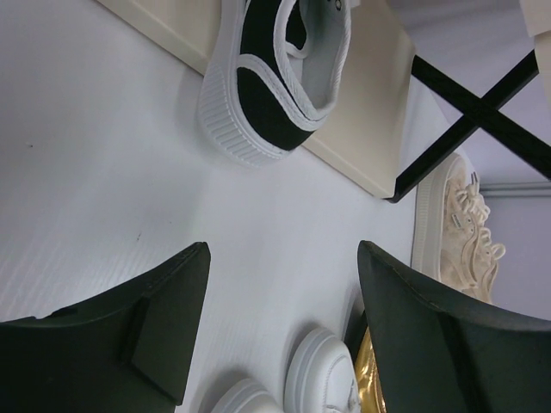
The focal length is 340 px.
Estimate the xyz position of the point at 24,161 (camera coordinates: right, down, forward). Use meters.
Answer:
(-0.149, -0.027, 0.194)

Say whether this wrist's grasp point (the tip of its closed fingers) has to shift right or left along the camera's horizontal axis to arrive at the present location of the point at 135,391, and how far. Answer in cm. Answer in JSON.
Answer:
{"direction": "left", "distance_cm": 3.5}

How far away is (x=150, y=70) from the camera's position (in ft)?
0.81

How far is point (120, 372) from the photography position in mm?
72

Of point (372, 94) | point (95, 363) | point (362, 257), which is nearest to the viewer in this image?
point (95, 363)

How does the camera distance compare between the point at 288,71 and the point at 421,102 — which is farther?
the point at 421,102

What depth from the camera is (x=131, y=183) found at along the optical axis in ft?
0.78

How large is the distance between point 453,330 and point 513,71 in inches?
19.00

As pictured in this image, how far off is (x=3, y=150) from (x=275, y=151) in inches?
6.39

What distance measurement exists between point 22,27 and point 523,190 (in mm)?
960

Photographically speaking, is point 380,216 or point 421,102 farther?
point 421,102

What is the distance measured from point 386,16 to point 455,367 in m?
0.49

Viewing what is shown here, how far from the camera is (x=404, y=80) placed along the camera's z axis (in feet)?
1.57

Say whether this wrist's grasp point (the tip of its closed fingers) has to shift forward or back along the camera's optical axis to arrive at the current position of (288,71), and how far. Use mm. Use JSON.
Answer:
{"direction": "forward", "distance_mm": 49}

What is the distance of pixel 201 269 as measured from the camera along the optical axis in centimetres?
13.9

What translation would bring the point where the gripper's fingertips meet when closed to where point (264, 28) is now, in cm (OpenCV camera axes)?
(-1.0, -12.3, 4.6)

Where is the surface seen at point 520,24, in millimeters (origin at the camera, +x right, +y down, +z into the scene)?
(329, -250, 455)

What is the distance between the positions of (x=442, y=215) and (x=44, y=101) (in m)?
0.54

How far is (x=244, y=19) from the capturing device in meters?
0.20

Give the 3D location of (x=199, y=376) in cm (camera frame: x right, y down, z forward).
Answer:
(-6.6, 14.0, 27.5)

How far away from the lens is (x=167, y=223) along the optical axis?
25.6 cm

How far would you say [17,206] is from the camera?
19.2cm

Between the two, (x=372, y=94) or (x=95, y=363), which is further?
(x=372, y=94)

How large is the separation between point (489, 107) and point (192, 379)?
0.46 m

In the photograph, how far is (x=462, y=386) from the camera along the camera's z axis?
0.06 meters

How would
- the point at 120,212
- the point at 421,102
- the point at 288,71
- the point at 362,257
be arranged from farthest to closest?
1. the point at 421,102
2. the point at 120,212
3. the point at 288,71
4. the point at 362,257

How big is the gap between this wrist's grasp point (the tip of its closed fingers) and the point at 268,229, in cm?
18.1
